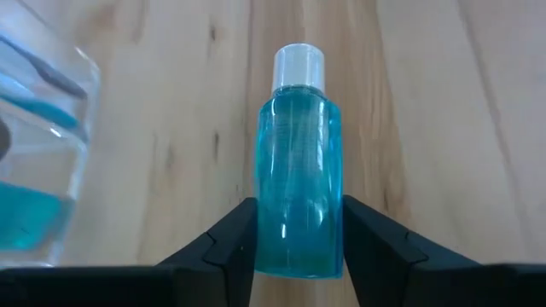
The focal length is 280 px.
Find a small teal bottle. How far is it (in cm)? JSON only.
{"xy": [299, 141], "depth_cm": 10.2}
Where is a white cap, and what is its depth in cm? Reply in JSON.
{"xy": [299, 71], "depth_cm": 11.4}
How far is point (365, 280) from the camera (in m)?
0.079
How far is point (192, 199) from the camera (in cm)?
14.4
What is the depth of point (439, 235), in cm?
12.0
